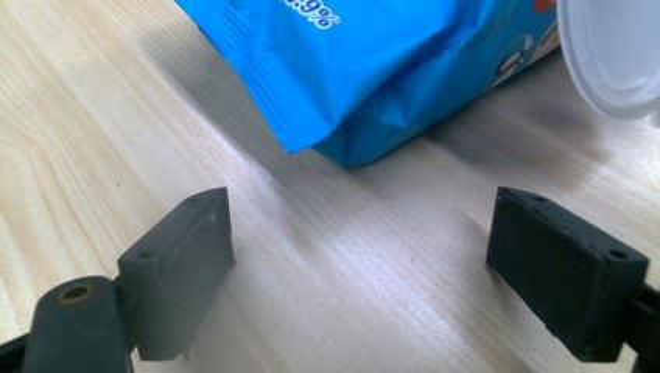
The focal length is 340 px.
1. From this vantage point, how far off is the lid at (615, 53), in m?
Approximately 0.088 meters.
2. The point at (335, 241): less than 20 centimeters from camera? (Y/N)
Y.
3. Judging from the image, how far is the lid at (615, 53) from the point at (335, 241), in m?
Approximately 0.092 meters.
